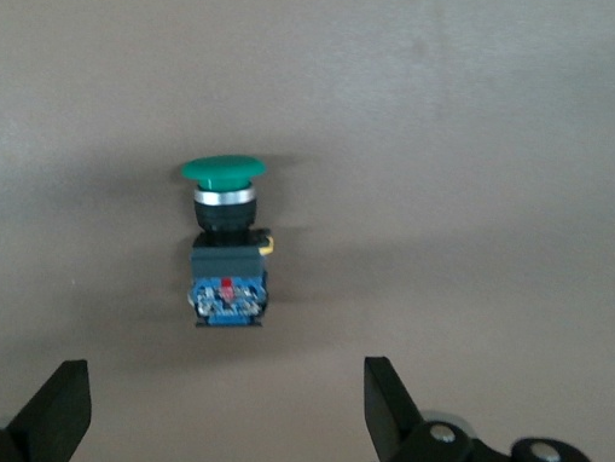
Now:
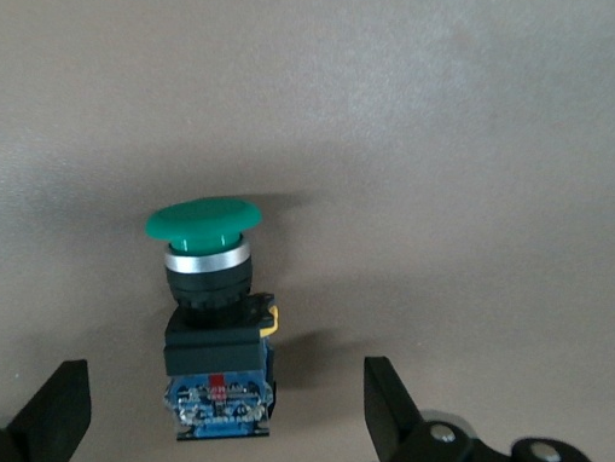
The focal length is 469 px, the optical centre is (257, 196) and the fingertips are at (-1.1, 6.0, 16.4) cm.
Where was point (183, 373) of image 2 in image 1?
[202, 276]
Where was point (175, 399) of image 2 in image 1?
[196, 296]
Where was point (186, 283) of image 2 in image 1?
[209, 212]
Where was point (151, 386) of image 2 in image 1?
[177, 293]
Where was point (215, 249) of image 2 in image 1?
[231, 188]
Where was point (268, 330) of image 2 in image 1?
[266, 250]
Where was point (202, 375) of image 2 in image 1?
[216, 278]
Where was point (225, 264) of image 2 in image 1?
[238, 200]
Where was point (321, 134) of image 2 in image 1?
[313, 113]
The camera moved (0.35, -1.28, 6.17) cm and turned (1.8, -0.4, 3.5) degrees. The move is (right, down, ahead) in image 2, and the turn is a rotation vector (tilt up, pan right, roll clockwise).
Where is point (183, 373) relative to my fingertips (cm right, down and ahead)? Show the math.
In image 1: (202, 276)
Lens distortion: small
With the camera's turn undone = (202, 276) rotated by (-1.8, 0.4, -3.5) degrees = (210, 294)
Disparity in y = 294 − 373 = -79 px
Pixels from centre = 294 − 196 = 98 px
Depth = (focal length × move down − pixels from centre × move ahead) ÷ disparity = (469 × (-1.28) − 98 × 6.17) ÷ (-79) = (-600.32 − 604.66) ÷ (-79) = -1204.98 ÷ (-79) = 15.3 cm
Right of the camera = (x − centre x) × depth ÷ focal length = (183 − 257) × 15.3 ÷ 469 = -2.4 cm
Down from the camera = (y − centre y) × depth ÷ focal length = (373 − 196) × 15.3 ÷ 469 = 5.8 cm
From the fingertips = (right, down, depth) − fingertips = (-2.4, 5.8, 15.3) − (-1.1, 6.0, 16.4) = (-1.3, -0.2, -1.1) cm
Between the fingers? yes
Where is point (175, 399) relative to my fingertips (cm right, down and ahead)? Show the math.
In image 1: (196, 296)
Lens distortion: small
With the camera's turn undone = (196, 296) rotated by (-1.8, 0.4, -3.5) degrees = (206, 315)
Disparity in y = 315 − 399 = -84 px
Pixels from centre = 315 − 196 = 119 px
Depth = (focal length × move down − pixels from centre × move ahead) ÷ disparity = (469 × (-1.28) − 119 × 6.17) ÷ (-84) = (-600.32 − 734.23) ÷ (-84) = -1334.55 ÷ (-84) = 15.9 cm
Right of the camera = (x − centre x) × depth ÷ focal length = (175 − 257) × 15.9 ÷ 469 = -2.8 cm
Down from the camera = (y − centre y) × depth ÷ focal length = (399 − 196) × 15.9 ÷ 469 = 6.9 cm
From the fingertips = (right, down, depth) − fingertips = (-2.8, 6.9, 15.9) − (-1.1, 6.0, 16.4) = (-1.7, 0.9, -0.5) cm
Between the fingers? yes
